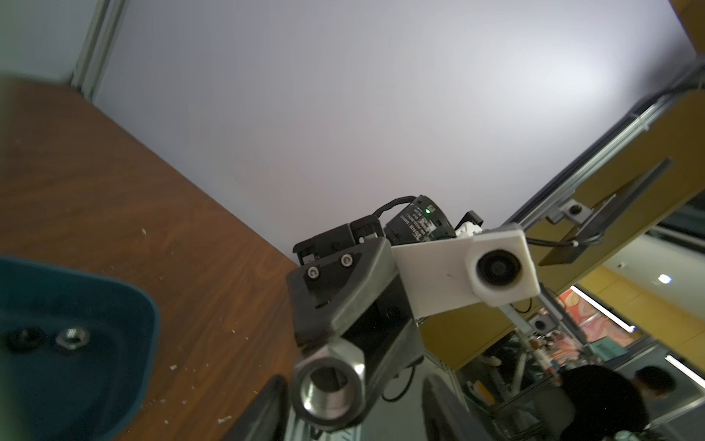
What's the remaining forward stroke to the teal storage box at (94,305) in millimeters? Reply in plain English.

It's 150mm.

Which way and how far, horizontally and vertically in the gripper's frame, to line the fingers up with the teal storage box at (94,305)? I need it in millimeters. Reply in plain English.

The gripper should go 284mm to the left and 94mm down.

